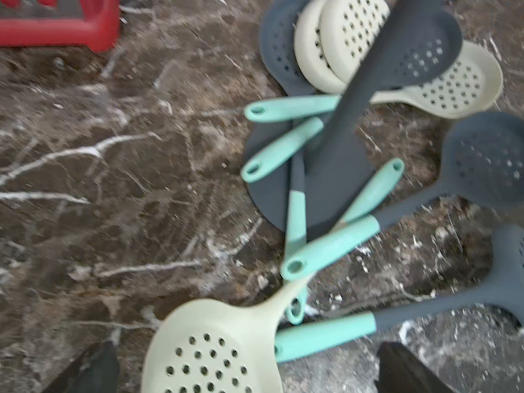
Input: Given the gripper's current pointing direction, how far ahead of the fingertips is the teal handle @ 305,339 (cm)?
Output: 10.4 centimeters in the pointing direction.
Input: What left-right shift would put the TCP in line with the teal handle @ 305,339 (cm)?
Output: It's 4.8 centimeters to the right.
